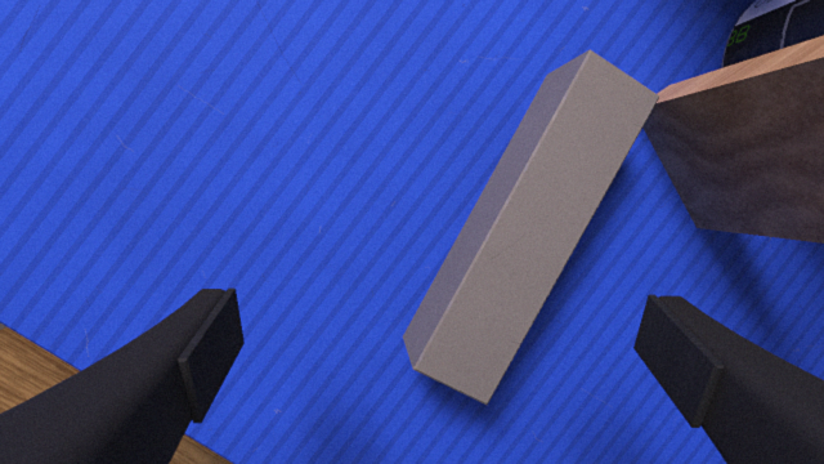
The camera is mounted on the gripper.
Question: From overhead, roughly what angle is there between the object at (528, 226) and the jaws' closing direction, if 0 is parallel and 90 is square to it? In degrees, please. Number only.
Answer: 62

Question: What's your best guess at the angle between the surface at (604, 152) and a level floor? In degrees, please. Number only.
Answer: 0

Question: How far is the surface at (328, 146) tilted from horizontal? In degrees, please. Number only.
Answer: 0

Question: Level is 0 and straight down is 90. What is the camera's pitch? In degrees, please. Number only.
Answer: 81

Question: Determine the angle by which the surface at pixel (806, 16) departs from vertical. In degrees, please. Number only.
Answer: 0

